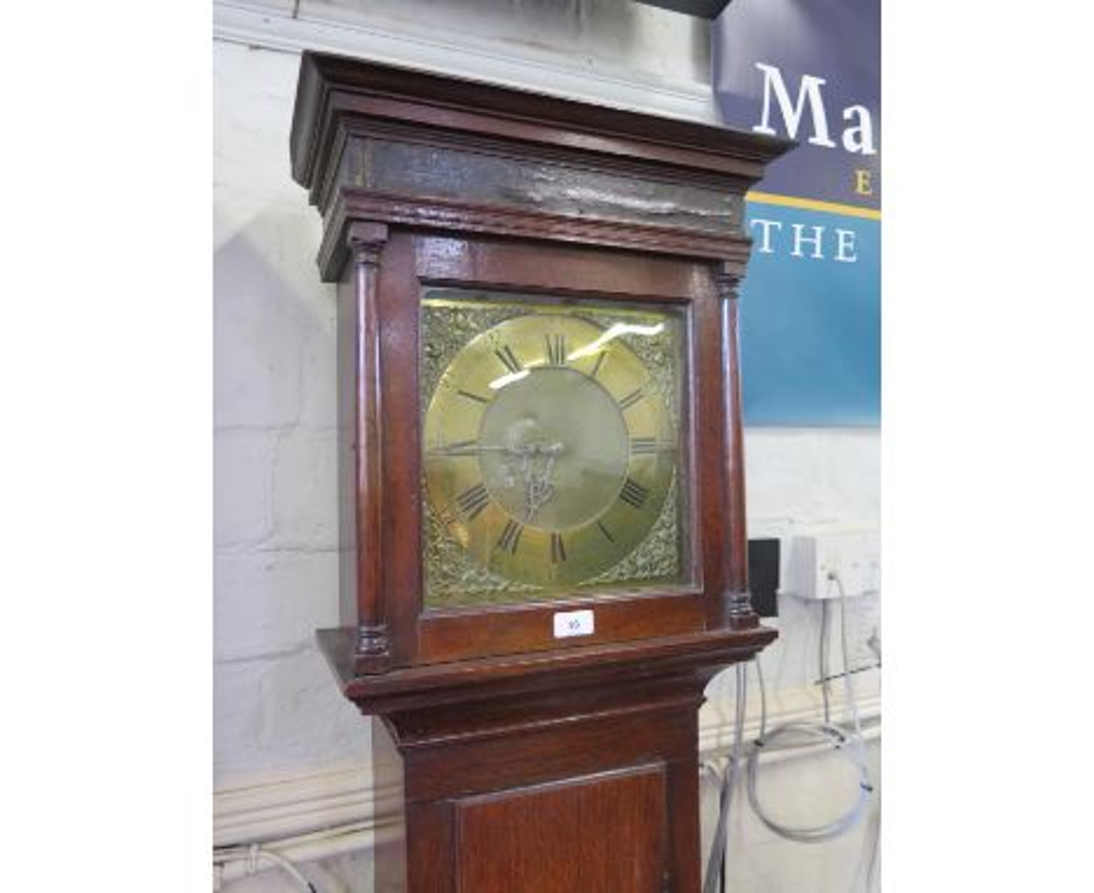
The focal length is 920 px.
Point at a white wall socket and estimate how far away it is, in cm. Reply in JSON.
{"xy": [835, 564], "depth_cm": 126.2}
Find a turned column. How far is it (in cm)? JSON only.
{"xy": [370, 438], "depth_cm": 76.7}
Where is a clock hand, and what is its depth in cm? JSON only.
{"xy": [541, 480], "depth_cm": 84.6}
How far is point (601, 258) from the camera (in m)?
0.854
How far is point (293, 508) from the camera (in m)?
1.028
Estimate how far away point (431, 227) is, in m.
0.786
